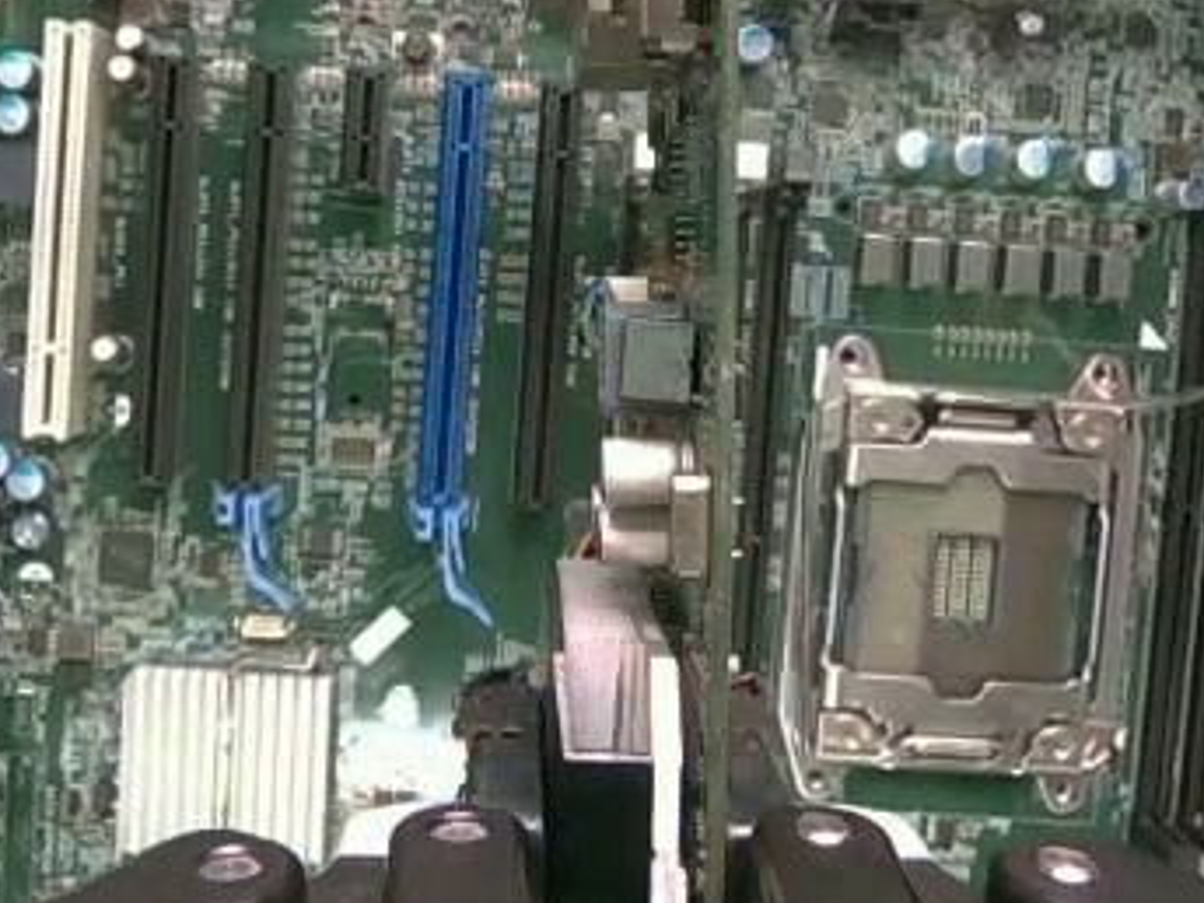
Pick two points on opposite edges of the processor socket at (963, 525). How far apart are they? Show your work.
True size ≈ 8.3 cm
Edge pixels: (946, 770), (973, 393)
Apparent size = √((973 - 946)² + (770 - 393)²) = 378 px
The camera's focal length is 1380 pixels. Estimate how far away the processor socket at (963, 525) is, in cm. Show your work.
Distance from the camera = focal length × true size / apparent size = 1380 × 8.3 / 378 = 30.3 cm
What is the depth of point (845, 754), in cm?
29.9
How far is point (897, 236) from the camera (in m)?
0.30
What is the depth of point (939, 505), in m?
0.30
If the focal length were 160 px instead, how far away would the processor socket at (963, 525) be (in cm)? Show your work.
Distance from the camera = focal length × true size / apparent size = 160 × 8.3 / 378 = 3.5 cm
